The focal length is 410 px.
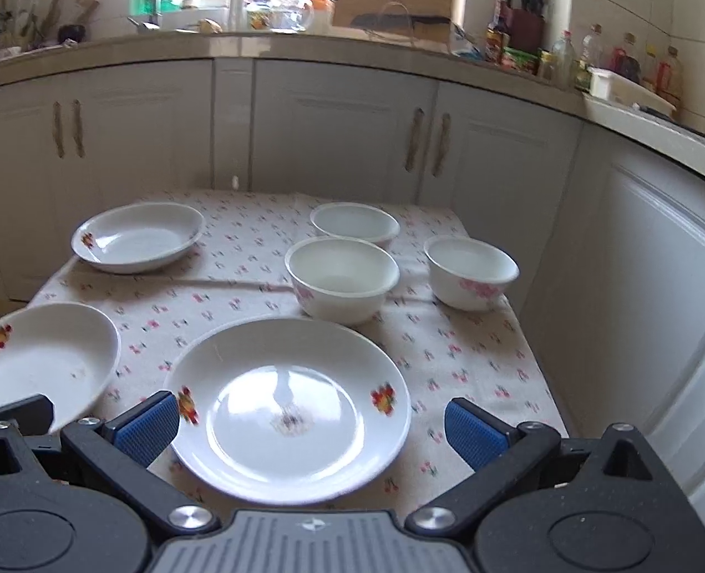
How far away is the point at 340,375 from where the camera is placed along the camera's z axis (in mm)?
343

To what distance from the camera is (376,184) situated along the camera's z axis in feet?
3.009

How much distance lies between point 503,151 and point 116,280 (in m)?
0.827

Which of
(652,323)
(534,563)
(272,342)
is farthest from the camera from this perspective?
(652,323)

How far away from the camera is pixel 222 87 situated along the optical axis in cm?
77.0

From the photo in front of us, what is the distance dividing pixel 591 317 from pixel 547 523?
0.916m

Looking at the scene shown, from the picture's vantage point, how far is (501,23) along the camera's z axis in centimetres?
104.8

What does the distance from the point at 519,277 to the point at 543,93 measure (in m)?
0.497

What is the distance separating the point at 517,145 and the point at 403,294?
609mm

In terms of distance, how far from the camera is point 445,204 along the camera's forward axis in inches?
37.06

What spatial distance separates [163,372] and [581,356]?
863 mm

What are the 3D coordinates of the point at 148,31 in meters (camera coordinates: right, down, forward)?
(-0.568, -0.754, 0.926)

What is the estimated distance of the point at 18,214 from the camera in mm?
863

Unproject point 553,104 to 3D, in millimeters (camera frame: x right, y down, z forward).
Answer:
(451, -401, 771)

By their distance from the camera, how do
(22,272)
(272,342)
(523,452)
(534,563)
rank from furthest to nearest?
(22,272) > (272,342) > (523,452) > (534,563)

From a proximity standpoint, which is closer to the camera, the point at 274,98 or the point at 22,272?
the point at 274,98

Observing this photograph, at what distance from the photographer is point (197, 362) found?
0.311 meters

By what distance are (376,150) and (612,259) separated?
1.848 feet

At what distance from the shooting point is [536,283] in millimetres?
1069

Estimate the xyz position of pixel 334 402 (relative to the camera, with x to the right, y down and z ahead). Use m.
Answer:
(-0.014, 0.093, 0.324)

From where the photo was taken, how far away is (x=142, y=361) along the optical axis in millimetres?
336

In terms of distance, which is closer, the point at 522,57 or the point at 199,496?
the point at 199,496
